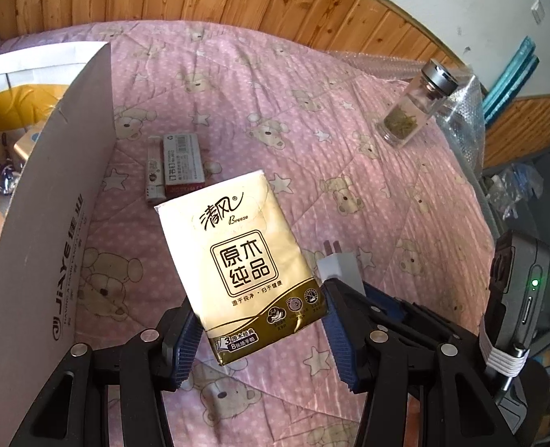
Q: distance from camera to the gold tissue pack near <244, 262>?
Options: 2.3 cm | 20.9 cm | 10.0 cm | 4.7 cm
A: 10.0 cm
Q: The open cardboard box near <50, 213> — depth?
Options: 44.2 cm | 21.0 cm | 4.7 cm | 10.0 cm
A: 10.0 cm
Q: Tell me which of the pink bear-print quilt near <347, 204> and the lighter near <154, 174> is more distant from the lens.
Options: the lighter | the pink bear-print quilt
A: the pink bear-print quilt
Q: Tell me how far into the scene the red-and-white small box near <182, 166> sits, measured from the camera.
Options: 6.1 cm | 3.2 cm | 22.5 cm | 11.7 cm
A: 22.5 cm
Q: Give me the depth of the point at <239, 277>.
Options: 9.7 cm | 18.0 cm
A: 9.7 cm
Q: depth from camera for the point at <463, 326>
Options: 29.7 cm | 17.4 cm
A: 29.7 cm
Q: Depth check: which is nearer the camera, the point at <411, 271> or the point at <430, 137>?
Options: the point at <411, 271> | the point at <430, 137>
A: the point at <411, 271>
